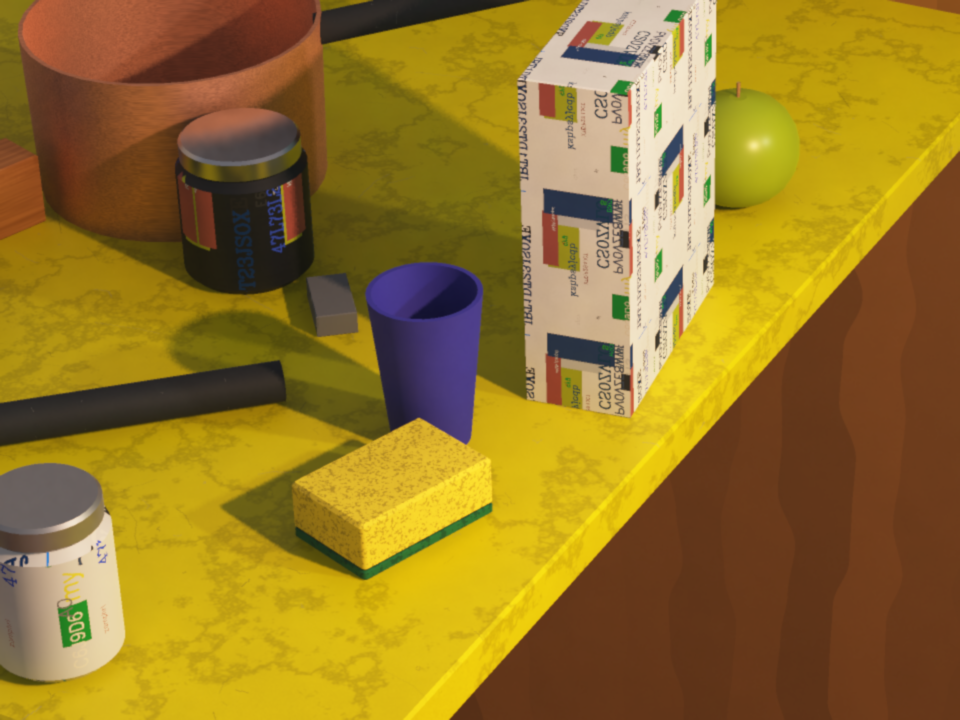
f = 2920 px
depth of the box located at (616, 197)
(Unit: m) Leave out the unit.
1.64
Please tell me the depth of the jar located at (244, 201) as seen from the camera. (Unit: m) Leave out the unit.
1.81
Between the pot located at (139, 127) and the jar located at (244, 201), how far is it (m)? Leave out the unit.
0.10
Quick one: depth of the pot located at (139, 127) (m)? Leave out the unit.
1.86
